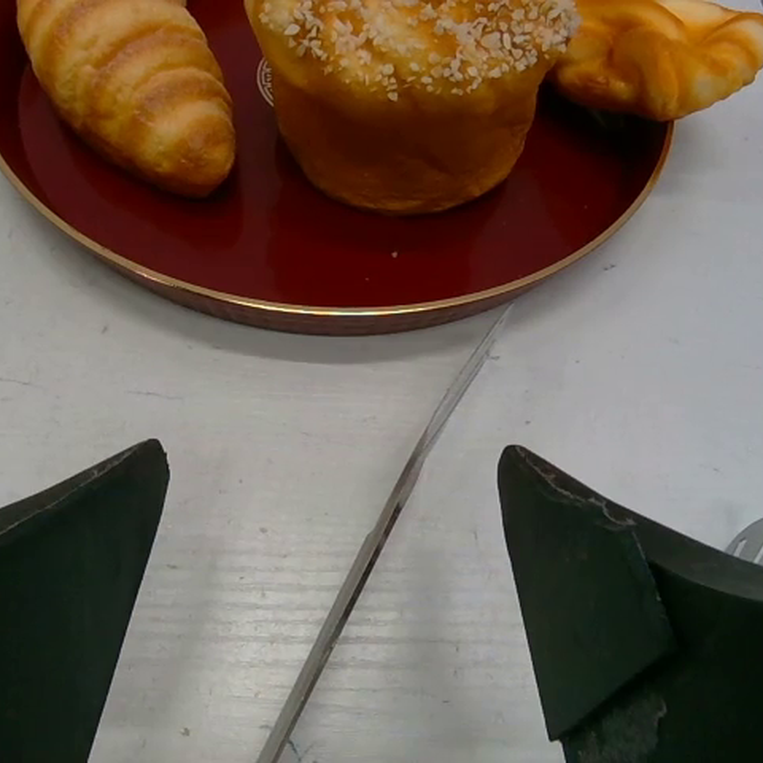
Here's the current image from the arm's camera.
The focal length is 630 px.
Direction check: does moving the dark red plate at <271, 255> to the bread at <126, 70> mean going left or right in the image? left
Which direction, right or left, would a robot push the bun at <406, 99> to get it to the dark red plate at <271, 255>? left
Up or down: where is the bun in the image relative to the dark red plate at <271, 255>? up
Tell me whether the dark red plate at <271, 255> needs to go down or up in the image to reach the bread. up
